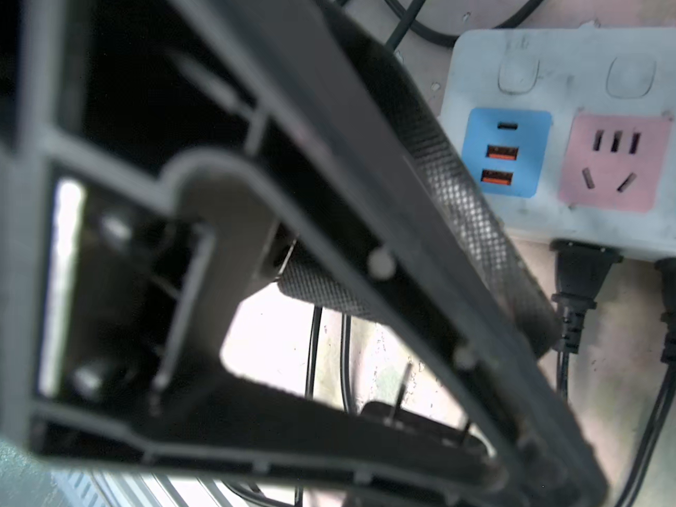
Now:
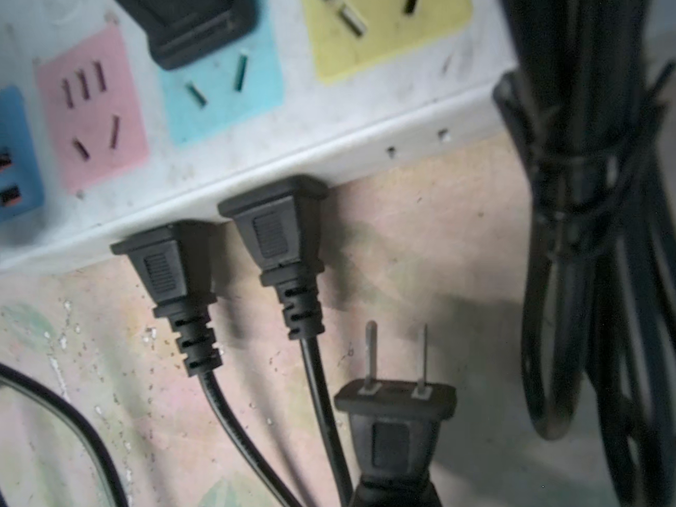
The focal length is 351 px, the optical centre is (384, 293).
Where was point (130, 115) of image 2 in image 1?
[648, 178]
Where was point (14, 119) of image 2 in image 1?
[536, 134]
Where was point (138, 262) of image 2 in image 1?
[566, 261]
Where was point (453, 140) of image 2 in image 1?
out of view
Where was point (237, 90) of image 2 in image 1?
out of view
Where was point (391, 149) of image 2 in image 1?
out of view
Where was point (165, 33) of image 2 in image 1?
out of view
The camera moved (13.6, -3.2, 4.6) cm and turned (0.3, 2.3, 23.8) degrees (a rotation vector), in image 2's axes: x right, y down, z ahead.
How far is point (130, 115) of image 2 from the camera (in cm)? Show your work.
In image 1: (648, 178)
Lens distortion: small, but non-square pixels can throw off triangulation
Depth by eye ≈ 9.2 cm
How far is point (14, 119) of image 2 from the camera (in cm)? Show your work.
In image 1: (536, 134)
Lens distortion: small, but non-square pixels can throw off triangulation
Depth by eye ≈ 10.2 cm
